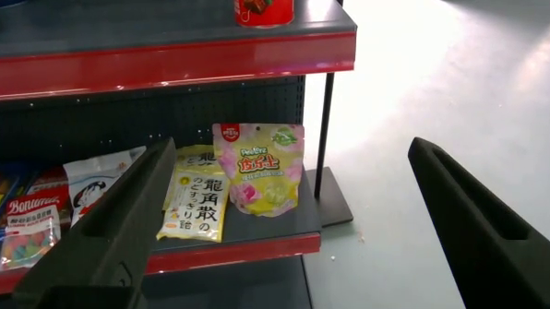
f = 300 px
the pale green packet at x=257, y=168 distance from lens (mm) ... 589
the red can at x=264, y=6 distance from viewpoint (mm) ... 305
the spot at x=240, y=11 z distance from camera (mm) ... 314
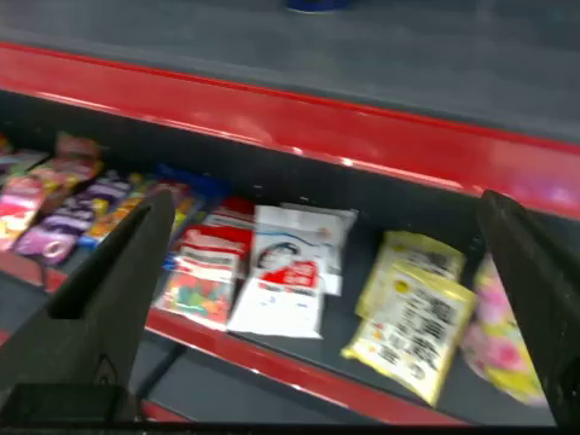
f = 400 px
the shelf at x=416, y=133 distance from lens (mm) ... 243
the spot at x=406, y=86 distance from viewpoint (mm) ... 270
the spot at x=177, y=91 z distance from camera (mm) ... 298
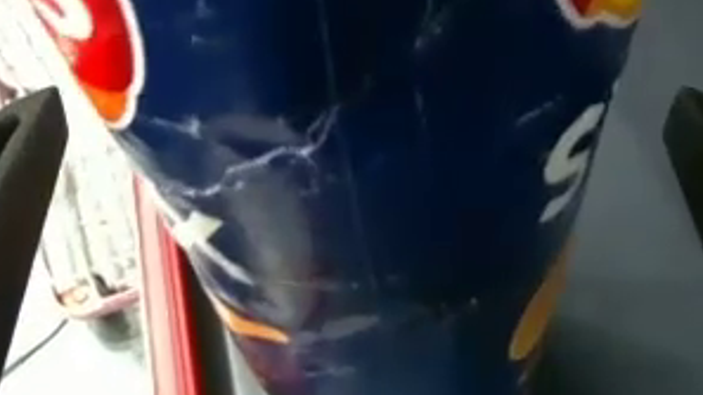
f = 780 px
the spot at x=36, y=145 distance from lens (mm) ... 106
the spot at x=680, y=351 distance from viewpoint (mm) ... 208
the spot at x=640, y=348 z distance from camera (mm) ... 209
